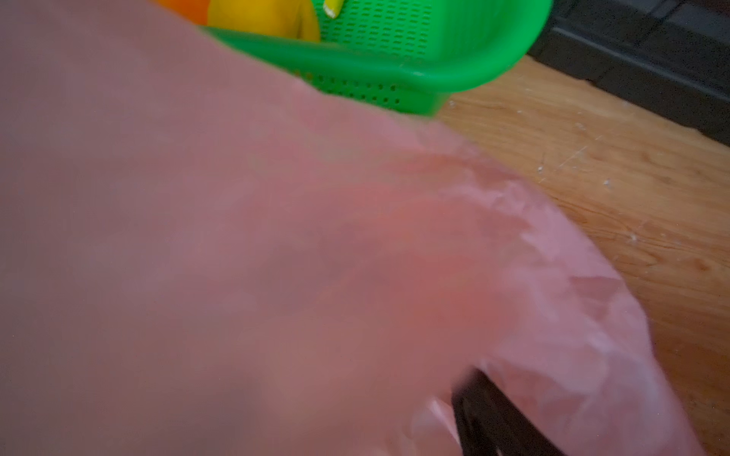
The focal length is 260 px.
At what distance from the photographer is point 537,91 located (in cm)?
22.6

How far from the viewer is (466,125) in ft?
0.72

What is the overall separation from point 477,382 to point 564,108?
0.25 meters

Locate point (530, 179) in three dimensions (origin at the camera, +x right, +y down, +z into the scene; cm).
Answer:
(14.1, -3.1, 20.6)

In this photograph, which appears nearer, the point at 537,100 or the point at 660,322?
the point at 660,322

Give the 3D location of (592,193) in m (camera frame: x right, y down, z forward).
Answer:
(0.187, -0.020, 0.201)

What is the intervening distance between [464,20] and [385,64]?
0.14m

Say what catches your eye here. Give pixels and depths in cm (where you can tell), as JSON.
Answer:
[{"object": "blurred plastic bag", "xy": [276, 257]}, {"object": "green basket", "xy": [395, 59], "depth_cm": 12.1}]

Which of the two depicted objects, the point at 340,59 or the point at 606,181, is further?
the point at 606,181

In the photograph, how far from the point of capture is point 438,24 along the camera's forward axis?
0.24 m

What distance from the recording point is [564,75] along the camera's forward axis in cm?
23.0

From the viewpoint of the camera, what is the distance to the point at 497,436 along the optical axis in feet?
0.21

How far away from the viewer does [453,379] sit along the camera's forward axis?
0.308 feet

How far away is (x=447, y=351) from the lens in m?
0.13

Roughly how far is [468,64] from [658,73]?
185 mm

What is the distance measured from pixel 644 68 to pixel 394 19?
0.20 meters

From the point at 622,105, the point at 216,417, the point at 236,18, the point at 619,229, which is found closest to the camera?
the point at 216,417

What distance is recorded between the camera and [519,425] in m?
0.06
